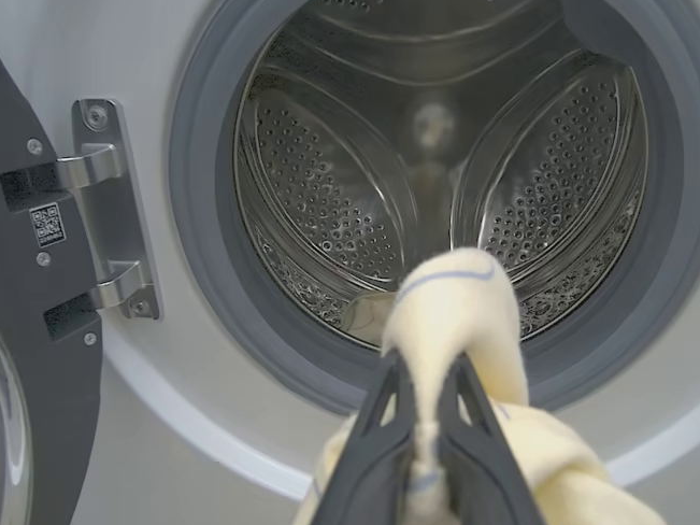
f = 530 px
Of the point at (220, 369) and the point at (644, 221), the one with the larger depth is the point at (220, 369).
The z-distance from the camera to the point at (230, 29) is 290 millimeters.
Between the point at (593, 389) and the point at (372, 316), the distance is 196 millimeters.
The difference in camera distance, the point at (269, 127) minus the point at (593, 389), is 53 millimeters.
Relative to the camera, the point at (627, 292) sits at a depth of 338 millimeters.
Seen from the camera, the point at (372, 316) lies at a depth of 470 millimeters.
